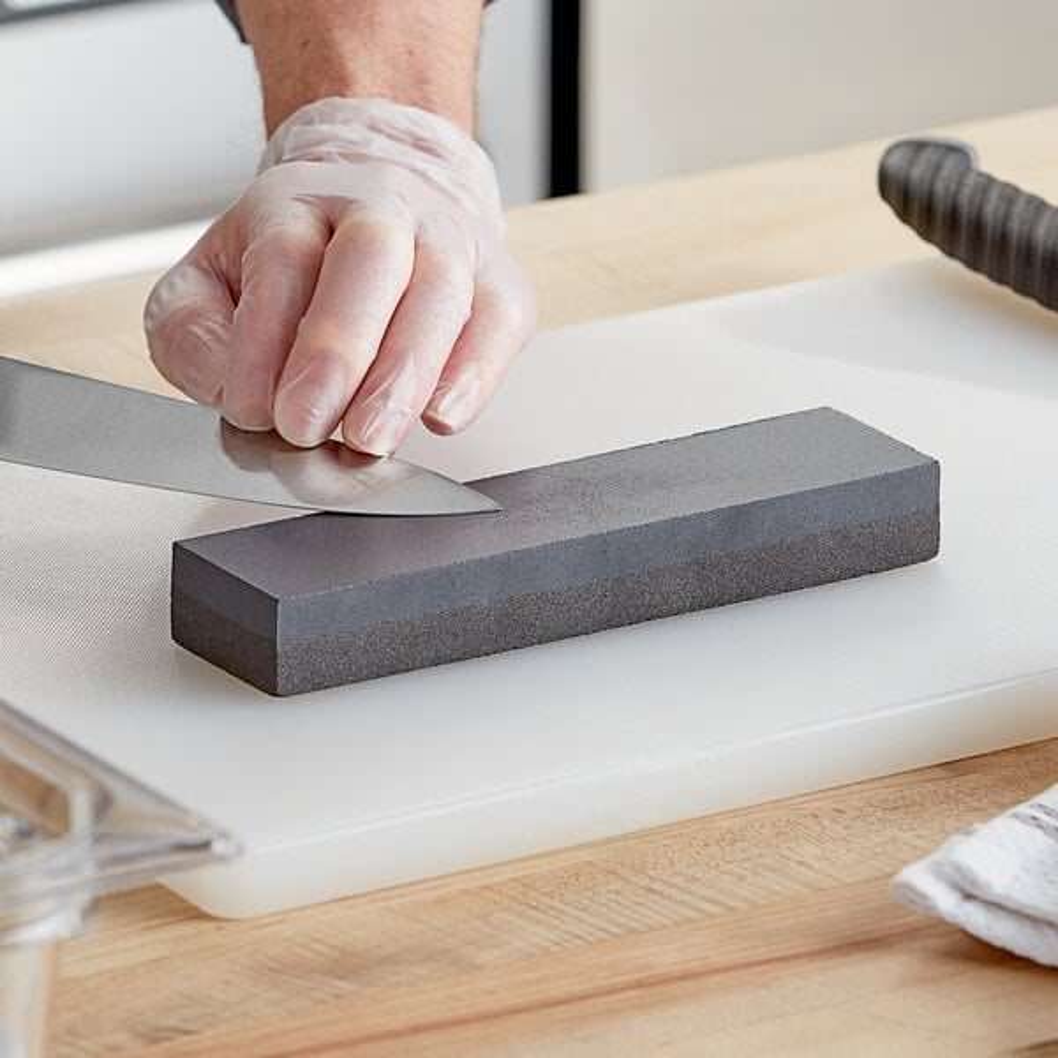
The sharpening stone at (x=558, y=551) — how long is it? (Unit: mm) 189
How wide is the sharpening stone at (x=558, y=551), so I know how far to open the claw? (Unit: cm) 4.2
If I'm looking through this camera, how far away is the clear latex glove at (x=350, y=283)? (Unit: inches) 34.8
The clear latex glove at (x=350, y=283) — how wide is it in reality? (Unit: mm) 101
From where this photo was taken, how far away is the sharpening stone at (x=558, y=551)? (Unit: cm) 80.4
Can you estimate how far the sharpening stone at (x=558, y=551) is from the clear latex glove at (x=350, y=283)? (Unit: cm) 12.0
